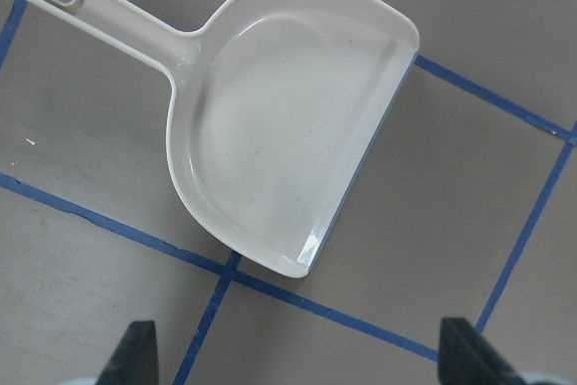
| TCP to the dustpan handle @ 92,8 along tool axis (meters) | 0.175 |
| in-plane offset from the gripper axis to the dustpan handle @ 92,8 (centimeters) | 12.6 to the left, 13.5 up |
